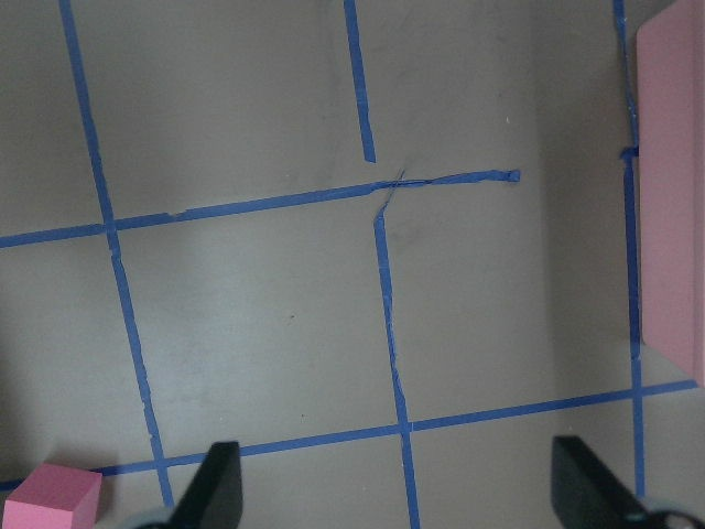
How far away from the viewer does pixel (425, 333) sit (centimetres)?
49.9 cm

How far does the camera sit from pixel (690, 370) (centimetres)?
42.8 cm

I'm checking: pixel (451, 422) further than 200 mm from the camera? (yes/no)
yes

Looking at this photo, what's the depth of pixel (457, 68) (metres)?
0.461 m

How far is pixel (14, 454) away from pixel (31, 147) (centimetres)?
30.3 cm

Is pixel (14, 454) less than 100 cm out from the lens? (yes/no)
yes

